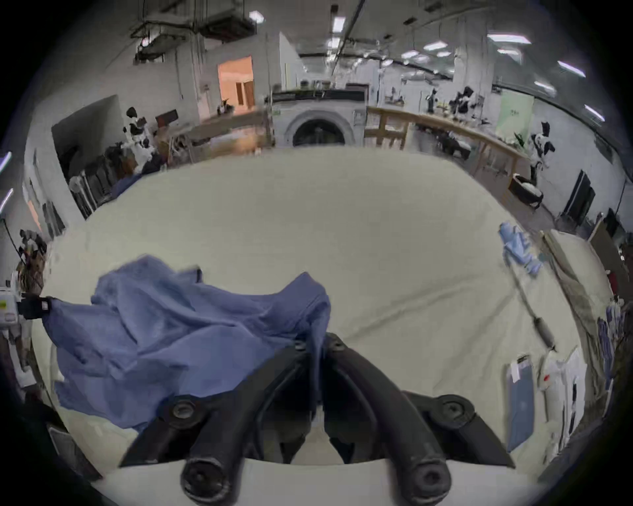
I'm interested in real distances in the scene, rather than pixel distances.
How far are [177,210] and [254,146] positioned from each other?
115.1 cm

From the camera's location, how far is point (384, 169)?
0.529 meters

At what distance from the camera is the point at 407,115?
0.869m

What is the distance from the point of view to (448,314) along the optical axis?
0.666 ft

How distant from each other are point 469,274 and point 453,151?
3913mm

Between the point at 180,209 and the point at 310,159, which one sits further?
the point at 310,159

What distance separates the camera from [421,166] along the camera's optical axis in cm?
58.6

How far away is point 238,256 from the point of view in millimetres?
285

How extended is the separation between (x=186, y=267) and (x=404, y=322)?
0.342m

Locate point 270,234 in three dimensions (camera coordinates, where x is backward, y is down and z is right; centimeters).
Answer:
(-31.9, -3.2, -8.0)

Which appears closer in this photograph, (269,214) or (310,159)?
(269,214)

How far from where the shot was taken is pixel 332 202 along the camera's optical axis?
388 millimetres

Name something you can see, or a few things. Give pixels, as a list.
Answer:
- shirt (177, 332)

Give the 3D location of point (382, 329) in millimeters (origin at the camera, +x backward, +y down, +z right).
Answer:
(-199, 90, 77)

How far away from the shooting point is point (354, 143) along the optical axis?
3.537 feet

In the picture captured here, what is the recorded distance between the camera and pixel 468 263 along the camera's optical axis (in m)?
0.260

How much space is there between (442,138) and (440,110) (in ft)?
8.896
